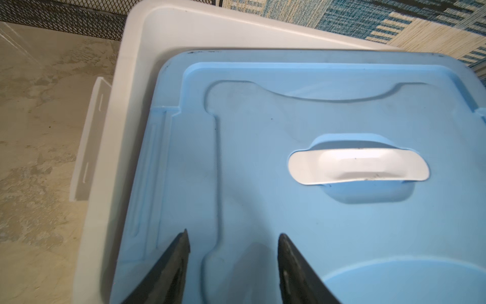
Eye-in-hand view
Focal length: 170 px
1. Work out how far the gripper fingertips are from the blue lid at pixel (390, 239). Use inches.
4.2 in.
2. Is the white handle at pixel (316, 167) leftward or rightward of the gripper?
Right.
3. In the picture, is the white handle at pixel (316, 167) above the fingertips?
Yes.
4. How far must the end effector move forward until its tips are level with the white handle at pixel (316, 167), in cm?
4.4 cm.
